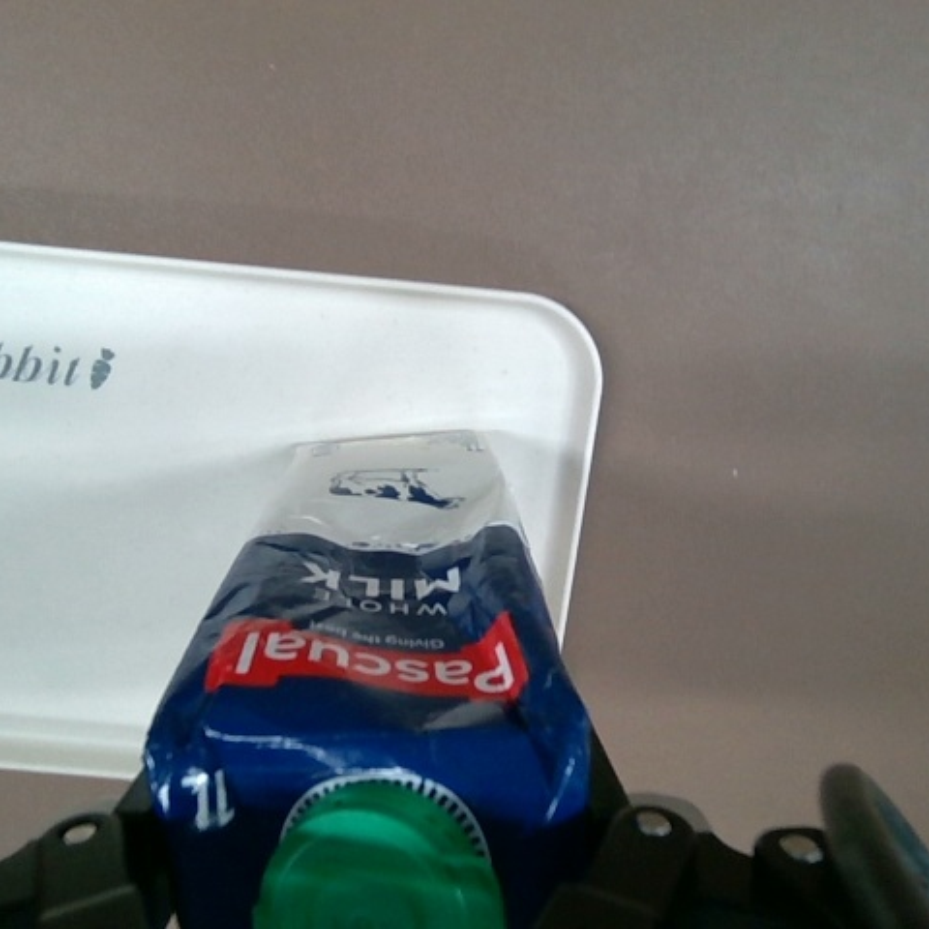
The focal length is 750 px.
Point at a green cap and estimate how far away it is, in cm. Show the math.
Pixel: (376, 856)
Endpoints: (273, 855), (482, 855)
Apparent size = 482 - 273 = 209 px
Actual size ≈ 2.8 cm
Depth = focal length · actual size / apparent size = 750 · 2.8 / 209 = 10.0 cm
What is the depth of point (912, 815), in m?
0.35
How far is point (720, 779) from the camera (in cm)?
34.4
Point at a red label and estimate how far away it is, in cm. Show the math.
Pixel: (260, 653)
Endpoints: (211, 656), (521, 656)
Apparent size = 521 - 211 = 310 px
Actual size ≈ 5.1 cm
Depth = focal length · actual size / apparent size = 750 · 5.1 / 310 = 12.3 cm
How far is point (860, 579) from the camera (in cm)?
32.0
